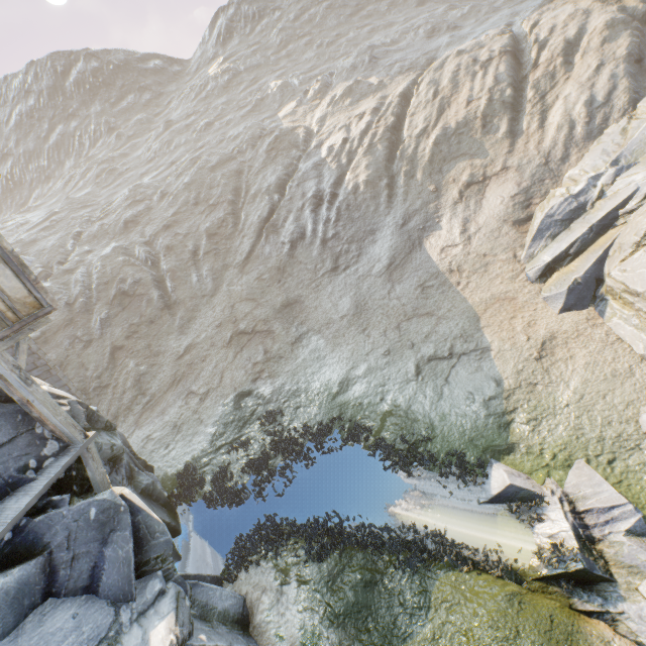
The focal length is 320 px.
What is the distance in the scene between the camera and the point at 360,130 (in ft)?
105

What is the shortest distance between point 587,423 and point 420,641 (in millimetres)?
8008

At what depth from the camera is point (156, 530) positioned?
332 inches

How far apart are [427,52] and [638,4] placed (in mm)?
22798

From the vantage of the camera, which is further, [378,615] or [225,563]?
[225,563]

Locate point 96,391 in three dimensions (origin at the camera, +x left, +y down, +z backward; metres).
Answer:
(16.02, 4.82, -22.83)

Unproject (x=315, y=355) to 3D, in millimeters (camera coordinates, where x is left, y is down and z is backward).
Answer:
(443, 1919, -18891)

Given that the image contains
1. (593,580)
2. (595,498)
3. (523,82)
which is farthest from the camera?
(523,82)

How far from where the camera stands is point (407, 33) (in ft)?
161

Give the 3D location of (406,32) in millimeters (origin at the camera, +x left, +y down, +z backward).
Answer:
(-12705, -44276, -49281)

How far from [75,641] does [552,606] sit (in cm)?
1003

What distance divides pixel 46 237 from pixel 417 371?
48875mm

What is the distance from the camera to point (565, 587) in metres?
7.60

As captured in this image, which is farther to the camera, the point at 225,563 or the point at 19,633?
the point at 225,563

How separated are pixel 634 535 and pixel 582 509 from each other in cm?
102

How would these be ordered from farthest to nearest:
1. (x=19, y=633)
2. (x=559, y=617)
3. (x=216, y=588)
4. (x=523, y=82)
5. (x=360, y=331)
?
(x=523, y=82) → (x=360, y=331) → (x=216, y=588) → (x=559, y=617) → (x=19, y=633)

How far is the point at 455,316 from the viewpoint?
16.3 meters

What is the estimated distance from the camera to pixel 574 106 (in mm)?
19562

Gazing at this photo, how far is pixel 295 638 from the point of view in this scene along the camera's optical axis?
26.7 ft

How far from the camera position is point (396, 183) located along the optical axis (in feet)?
84.6

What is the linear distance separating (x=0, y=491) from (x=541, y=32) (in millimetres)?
41014

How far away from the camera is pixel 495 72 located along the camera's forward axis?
25.5m

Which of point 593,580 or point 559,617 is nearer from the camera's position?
point 559,617
